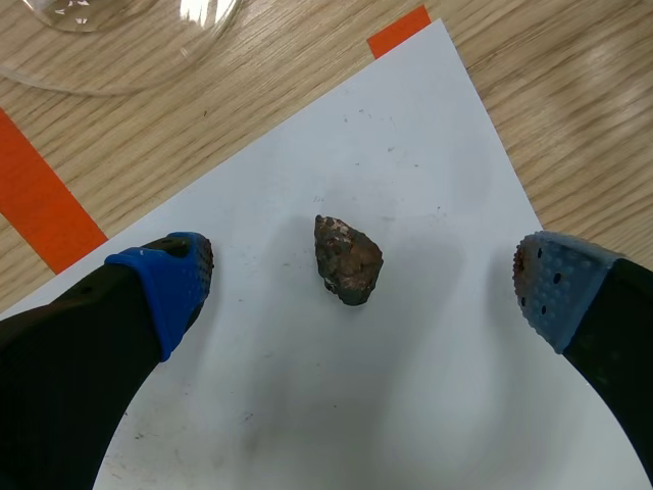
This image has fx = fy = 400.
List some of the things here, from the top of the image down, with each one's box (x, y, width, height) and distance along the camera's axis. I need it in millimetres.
- clear glass dish: [0, 0, 240, 95], 108 mm
- orange tape strip: [367, 5, 64, 54], 115 mm
- white paper sheet: [3, 21, 646, 469], 143 mm
- orange tape strip: [0, 109, 107, 165], 115 mm
- brown rock: [314, 215, 69, 90], 113 mm

